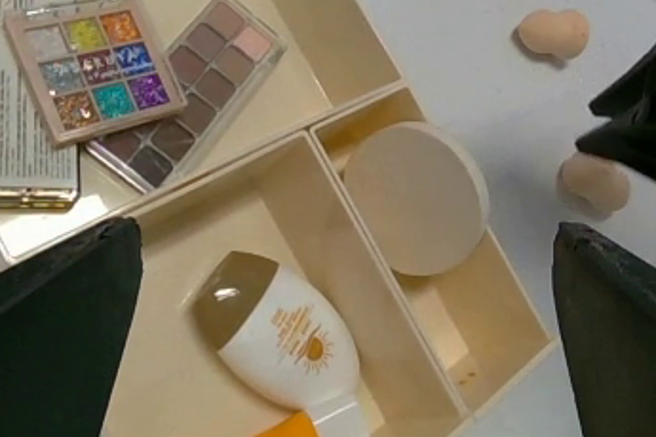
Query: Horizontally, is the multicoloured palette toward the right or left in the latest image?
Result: left
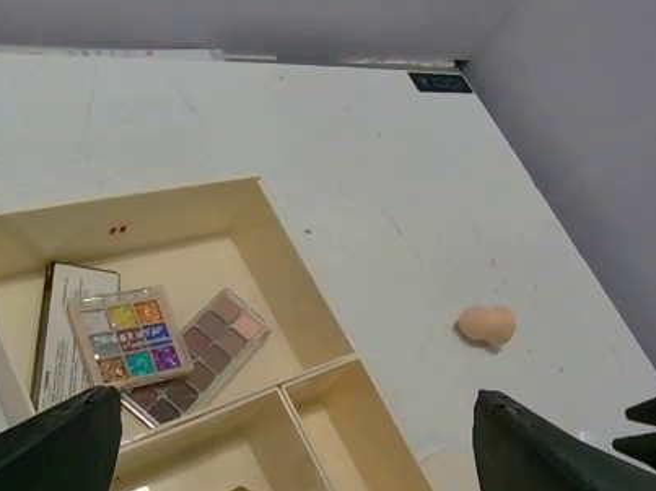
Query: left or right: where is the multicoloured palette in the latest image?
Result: left
